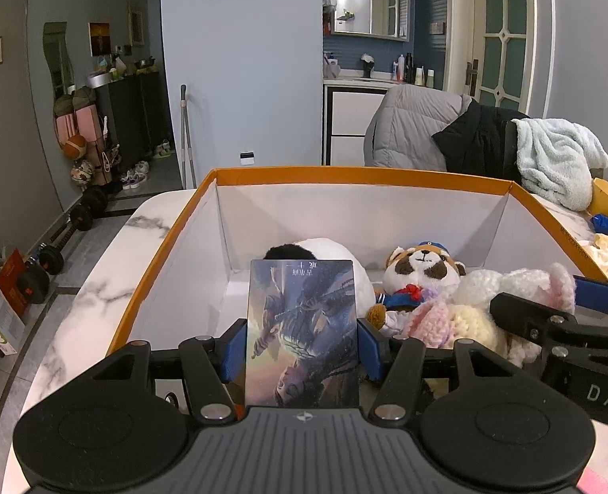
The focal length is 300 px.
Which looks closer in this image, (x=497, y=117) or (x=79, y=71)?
(x=497, y=117)

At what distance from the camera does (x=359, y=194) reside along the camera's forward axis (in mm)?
230

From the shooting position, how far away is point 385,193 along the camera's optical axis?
22.9 cm

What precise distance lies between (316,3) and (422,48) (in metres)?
0.880

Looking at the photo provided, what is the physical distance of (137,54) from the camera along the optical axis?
2267 millimetres

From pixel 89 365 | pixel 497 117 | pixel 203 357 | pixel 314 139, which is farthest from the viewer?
pixel 314 139

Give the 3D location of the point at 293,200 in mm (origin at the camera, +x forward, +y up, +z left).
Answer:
(232, 37, 9)

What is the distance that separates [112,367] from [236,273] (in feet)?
0.659

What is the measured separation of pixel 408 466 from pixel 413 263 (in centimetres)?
16.7

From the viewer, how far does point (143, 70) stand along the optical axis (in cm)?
221.5

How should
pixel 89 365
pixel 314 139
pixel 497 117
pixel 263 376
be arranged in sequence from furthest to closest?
pixel 314 139
pixel 497 117
pixel 89 365
pixel 263 376

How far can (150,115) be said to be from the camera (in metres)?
2.403

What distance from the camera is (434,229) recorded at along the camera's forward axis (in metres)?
0.248

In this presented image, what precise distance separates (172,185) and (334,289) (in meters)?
2.193

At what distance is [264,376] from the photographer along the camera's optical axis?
4.31 inches

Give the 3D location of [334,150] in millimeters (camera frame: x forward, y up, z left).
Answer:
(1647, 553, -177)

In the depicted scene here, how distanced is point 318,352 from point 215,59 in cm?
152.9

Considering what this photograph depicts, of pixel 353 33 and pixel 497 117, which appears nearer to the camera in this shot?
pixel 497 117

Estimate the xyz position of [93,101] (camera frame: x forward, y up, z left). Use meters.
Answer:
(1.662, 1.134, 1.610)

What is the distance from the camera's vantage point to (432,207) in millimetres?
235

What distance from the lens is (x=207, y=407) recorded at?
0.060 meters

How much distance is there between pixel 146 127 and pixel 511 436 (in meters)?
3.017

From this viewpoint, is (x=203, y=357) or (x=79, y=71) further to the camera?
(x=79, y=71)
